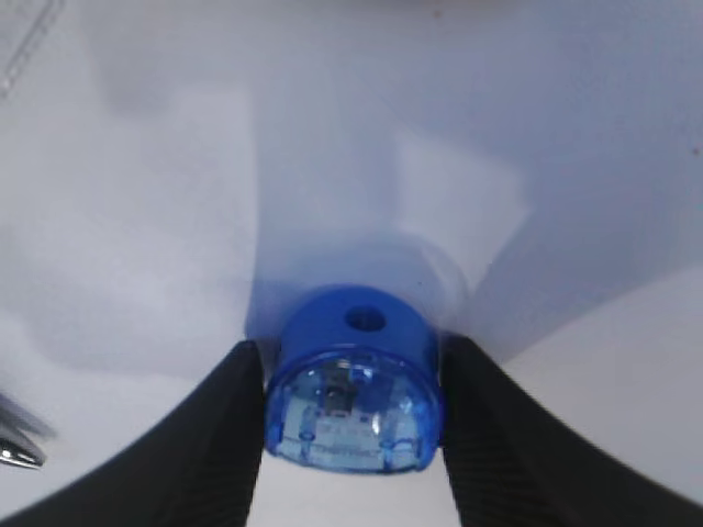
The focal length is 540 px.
<question>Tell me how far into the scene the blue pencil sharpener seen at <354, 389> sits, measured from the camera. Use millimeters. Leave out the unit.</question>
<answer>102</answer>
<question>How far is the blue pencil sharpener seen at <354, 389> located from the surface at <336, 338>? Use millimeters. Leave out the unit.</question>
<answer>11</answer>
<question>Compute the depth of the surface at <646, 23> in camera coordinates. Use millimeters. Leave out the unit.</question>
<answer>82</answer>
